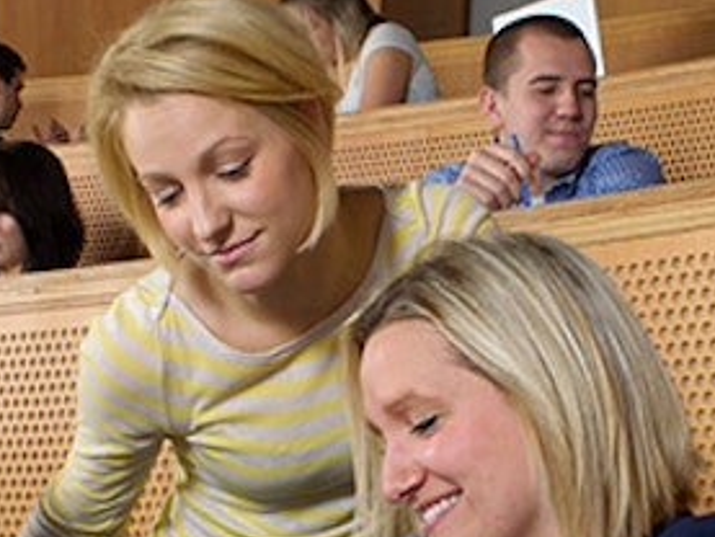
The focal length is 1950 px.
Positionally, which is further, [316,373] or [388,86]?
[388,86]

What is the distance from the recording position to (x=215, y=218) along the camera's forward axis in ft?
5.82

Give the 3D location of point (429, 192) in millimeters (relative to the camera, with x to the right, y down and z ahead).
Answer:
(71, -75, 1918)

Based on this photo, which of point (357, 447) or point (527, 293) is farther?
point (357, 447)

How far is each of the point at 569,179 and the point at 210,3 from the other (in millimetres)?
1751

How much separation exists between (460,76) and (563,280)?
14.5 ft

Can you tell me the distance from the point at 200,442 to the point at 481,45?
401 centimetres

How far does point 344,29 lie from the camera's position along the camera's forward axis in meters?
5.02

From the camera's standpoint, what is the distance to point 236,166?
5.85ft

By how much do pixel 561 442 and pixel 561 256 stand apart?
0.49ft

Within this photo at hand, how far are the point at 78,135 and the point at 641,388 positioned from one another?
486 cm

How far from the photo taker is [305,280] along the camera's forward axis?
183 cm

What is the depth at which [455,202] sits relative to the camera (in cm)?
190

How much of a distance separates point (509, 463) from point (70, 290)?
3.74 feet

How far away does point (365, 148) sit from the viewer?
4.47m

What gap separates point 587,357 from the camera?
141cm

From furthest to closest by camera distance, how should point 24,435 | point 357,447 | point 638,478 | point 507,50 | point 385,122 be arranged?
point 385,122, point 507,50, point 24,435, point 357,447, point 638,478

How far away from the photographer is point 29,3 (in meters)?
7.47

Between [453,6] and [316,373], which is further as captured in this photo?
[453,6]

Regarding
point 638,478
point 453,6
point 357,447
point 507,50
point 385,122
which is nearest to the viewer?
point 638,478

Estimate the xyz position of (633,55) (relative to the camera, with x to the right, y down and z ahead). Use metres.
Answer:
(0.79, -0.61, 5.54)

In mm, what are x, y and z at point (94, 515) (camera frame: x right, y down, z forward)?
(-257, 242, 1929)

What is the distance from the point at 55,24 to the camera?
7.46 meters
